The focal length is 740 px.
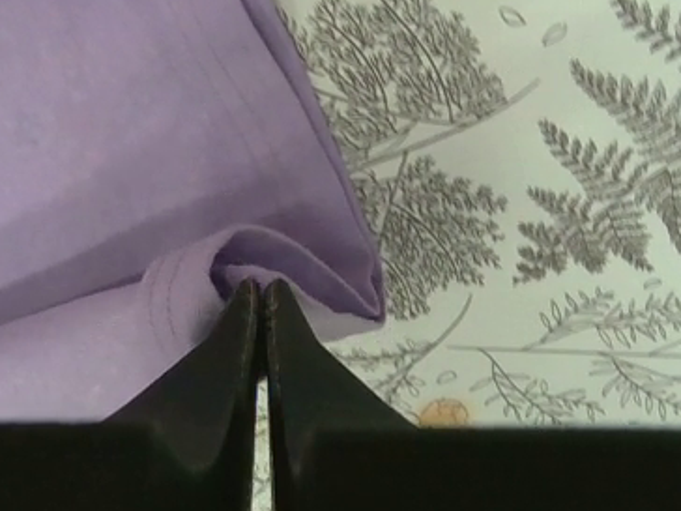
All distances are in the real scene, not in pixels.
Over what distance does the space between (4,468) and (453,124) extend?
7.23 inches

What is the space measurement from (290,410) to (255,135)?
13.4 cm

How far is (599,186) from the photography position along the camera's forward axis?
215 millimetres

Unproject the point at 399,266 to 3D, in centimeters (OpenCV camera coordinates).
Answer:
(1.8, 0.3, 23.1)

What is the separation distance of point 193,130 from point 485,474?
18.4cm

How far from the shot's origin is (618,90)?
0.20 meters

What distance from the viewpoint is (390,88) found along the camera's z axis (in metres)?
0.20

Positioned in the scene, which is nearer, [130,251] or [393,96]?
[393,96]

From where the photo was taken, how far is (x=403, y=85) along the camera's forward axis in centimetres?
19.8

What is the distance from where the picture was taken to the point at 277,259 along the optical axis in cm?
18.3

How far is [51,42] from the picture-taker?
7.49 inches

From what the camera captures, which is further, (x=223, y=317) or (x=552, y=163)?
(x=552, y=163)

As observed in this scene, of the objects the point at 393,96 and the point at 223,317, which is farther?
the point at 393,96

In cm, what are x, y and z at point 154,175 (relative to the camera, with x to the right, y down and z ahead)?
(-5.5, -2.4, 21.3)

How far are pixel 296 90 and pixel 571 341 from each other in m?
0.12

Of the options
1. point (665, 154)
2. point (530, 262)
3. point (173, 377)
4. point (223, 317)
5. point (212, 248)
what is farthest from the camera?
point (530, 262)

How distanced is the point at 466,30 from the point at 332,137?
4.6 centimetres

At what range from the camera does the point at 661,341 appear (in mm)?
246

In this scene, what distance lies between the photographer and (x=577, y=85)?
0.20 metres

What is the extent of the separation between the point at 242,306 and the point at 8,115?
0.396 ft

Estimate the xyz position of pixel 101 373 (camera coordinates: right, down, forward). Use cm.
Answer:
(-6.4, 3.2, 19.5)

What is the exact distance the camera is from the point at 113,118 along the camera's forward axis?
20.3 cm

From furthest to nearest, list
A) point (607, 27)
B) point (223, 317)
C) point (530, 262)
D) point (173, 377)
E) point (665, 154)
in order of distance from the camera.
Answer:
point (530, 262) > point (665, 154) > point (607, 27) > point (223, 317) > point (173, 377)
